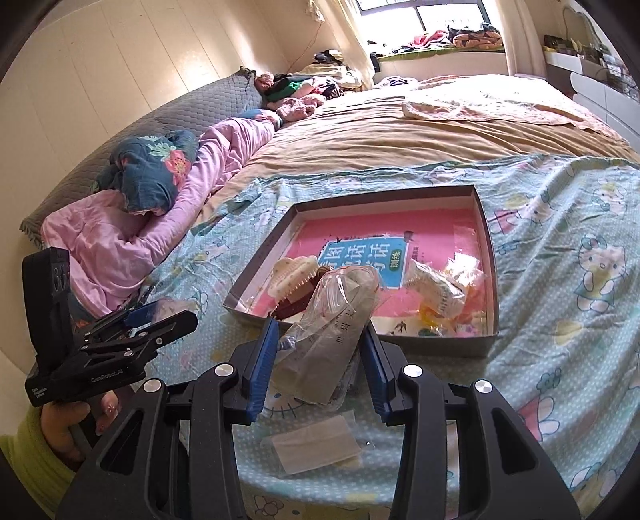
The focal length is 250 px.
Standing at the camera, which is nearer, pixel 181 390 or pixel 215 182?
pixel 181 390

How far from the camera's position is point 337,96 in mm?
1713

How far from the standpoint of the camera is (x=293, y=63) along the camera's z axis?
212.8 centimetres

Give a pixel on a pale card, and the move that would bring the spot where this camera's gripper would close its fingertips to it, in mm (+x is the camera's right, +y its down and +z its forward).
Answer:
(316, 444), offset (-2, 110, 30)

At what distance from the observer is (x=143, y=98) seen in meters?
1.13

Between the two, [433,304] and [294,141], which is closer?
[433,304]

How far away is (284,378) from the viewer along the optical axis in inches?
4.30

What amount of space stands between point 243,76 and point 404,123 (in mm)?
1856

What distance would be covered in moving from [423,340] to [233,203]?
23.87 inches

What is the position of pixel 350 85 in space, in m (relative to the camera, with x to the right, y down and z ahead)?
(0.301, -1.652, 1.824)

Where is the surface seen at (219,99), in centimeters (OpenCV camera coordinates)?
(-76.9, -127.3, 148.8)

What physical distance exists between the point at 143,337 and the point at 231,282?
10.41 inches

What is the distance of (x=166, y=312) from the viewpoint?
0.647 ft

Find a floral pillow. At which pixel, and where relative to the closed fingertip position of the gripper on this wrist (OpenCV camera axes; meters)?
(152, 168), offset (-0.458, -0.299, 0.398)

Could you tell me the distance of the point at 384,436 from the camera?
6.22 inches

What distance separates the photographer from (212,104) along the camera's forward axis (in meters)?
1.45

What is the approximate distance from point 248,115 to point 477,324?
1416 millimetres

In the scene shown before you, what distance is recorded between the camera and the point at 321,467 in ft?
0.50

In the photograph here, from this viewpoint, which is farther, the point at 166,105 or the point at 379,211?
the point at 166,105

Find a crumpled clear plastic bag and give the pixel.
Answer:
[332, 336]
